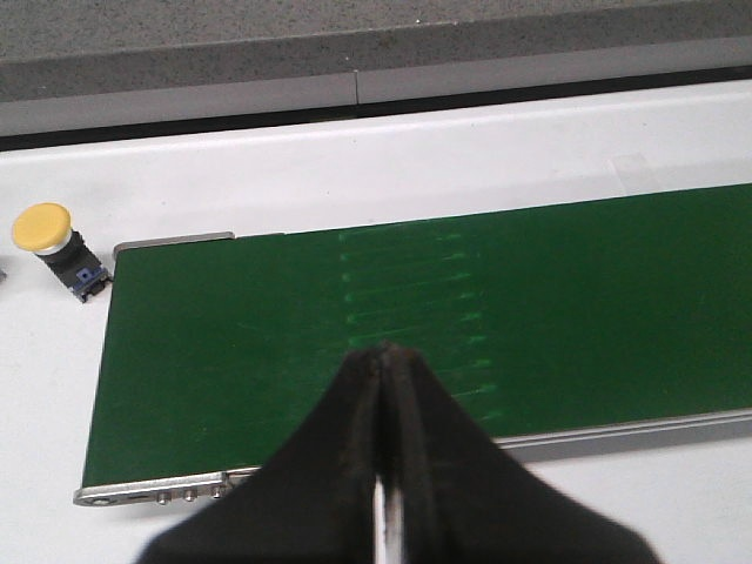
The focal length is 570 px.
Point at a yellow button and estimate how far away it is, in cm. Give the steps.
Position in the image: (42, 226)
Endpoints: (13, 227), (69, 227)
Span in pixels = 69 − 13 = 56 px
Actual span ≈ 3.8 cm
Depth = focal length × actual span / span in pixels = 570 × 3.8 / 56 = 38.7 cm
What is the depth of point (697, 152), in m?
0.499
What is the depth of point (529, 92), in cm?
54.0
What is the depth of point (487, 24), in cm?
45.6
